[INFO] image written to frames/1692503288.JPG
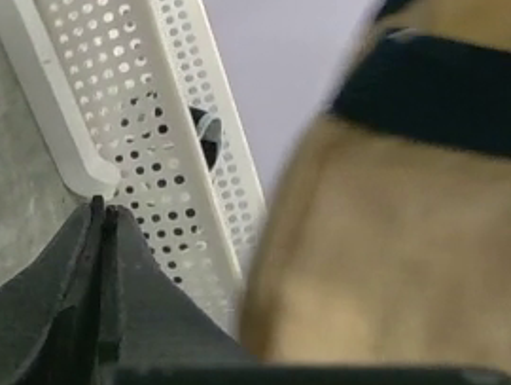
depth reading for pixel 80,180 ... 47 cm
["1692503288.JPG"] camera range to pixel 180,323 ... 9 cm
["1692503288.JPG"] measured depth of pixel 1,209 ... 37 cm
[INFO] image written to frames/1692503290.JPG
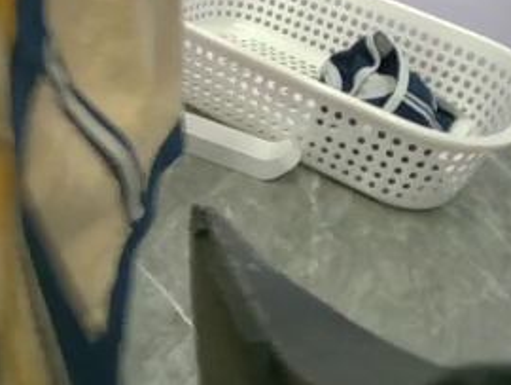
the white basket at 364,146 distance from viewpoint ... 59 cm
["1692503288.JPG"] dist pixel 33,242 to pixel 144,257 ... 31 cm
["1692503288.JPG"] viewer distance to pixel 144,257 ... 11 cm
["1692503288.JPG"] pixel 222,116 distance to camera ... 70 cm
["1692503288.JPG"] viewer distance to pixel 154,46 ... 47 cm
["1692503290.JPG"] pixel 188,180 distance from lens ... 58 cm
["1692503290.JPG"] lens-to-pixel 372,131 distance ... 57 cm
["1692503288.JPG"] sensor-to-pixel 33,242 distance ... 40 cm
